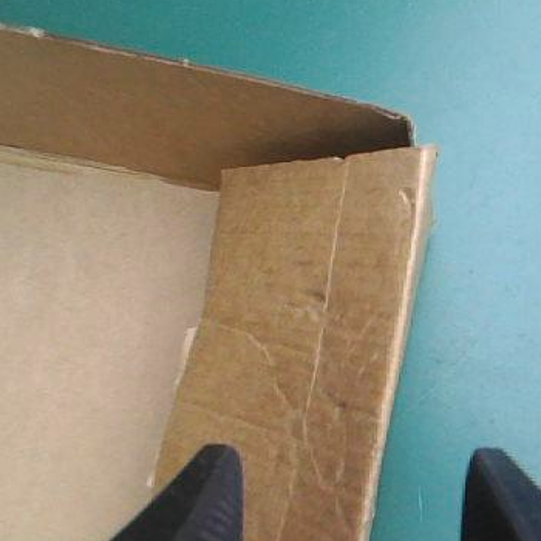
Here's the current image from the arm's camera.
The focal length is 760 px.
- Relative to my gripper, is the box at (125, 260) on the left or the right?
- Left
- What advance is still needed to bring the fingertips level with the box? Answer in cm.
- Roughly 20.0 centimeters
